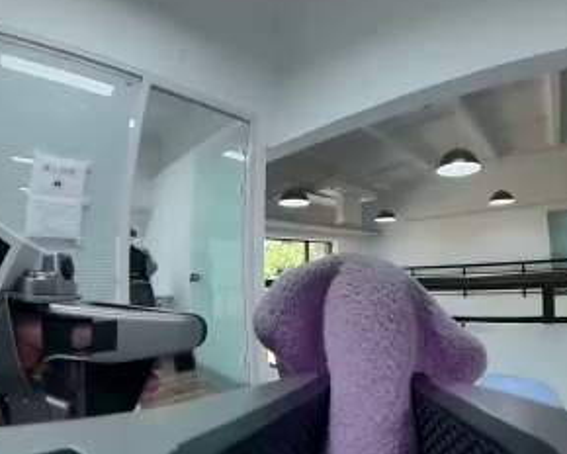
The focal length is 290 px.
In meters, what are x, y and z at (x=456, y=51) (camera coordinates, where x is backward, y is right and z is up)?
(-1.485, 1.022, 1.144)

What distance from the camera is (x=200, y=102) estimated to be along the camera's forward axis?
2360mm

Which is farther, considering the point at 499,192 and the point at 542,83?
the point at 499,192

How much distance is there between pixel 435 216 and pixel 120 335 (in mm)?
7424

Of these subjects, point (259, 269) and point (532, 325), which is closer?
point (532, 325)

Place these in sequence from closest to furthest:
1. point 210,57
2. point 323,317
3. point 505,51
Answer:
point 323,317 → point 505,51 → point 210,57

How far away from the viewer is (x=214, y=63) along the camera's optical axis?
249.2cm

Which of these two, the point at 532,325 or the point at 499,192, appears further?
the point at 499,192

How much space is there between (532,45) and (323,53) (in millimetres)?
1756

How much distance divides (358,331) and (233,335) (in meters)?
2.726

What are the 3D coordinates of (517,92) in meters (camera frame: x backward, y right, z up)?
(-3.526, 3.625, 2.279)

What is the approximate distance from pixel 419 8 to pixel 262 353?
3.053 metres

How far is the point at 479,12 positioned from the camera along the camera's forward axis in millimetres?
1375

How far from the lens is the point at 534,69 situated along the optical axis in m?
1.188

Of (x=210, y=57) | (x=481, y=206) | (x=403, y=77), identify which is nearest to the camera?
(x=403, y=77)

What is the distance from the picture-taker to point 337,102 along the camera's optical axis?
2.221m

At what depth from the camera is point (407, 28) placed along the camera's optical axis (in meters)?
1.801

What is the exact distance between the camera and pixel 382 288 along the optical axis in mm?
104

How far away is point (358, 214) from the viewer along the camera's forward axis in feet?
19.851

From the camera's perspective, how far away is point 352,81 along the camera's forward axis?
2.130 metres

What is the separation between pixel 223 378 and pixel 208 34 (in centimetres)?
310.7

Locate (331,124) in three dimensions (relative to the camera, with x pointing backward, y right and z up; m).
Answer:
(-2.251, 0.350, 0.813)

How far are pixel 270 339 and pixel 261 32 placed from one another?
3.371 meters
